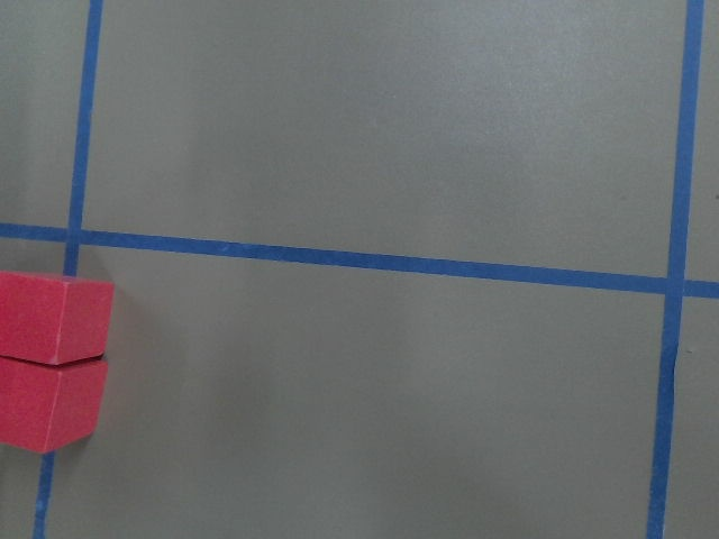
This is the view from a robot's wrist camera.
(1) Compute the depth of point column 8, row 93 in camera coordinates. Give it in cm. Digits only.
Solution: 36.9
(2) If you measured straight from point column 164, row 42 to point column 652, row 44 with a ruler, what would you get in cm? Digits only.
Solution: 32.0
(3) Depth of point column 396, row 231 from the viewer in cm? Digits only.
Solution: 33.7
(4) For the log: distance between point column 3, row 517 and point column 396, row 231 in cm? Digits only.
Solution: 33.7
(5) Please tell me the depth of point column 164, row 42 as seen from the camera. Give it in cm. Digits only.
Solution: 35.8
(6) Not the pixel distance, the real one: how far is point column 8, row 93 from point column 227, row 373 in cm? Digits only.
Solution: 25.6
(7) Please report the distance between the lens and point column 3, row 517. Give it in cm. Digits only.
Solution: 35.9
